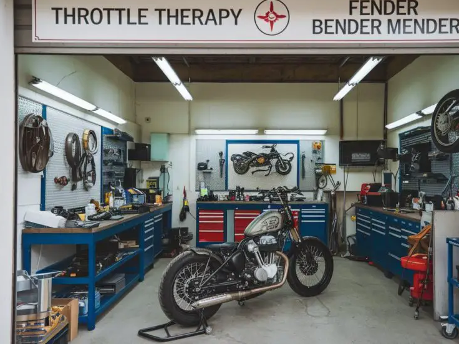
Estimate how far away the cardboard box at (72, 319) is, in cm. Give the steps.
Opposite edges: (69, 298), (69, 341)
Physical size ≈ 37.9 cm
Size in pixels = 341 - 298 = 43 px
Focal length ≈ 330 px
Depth = focal length · physical size / size in pixels = 330 · 37.9 / 43 = 290.9 cm
